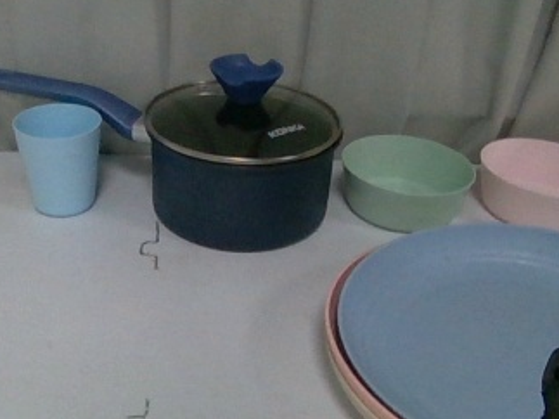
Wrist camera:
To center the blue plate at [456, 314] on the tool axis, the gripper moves 18.8 centimeters to the right and 24.7 centimeters down.
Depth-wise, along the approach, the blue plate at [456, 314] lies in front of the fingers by 31.6 centimeters.
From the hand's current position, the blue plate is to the right.
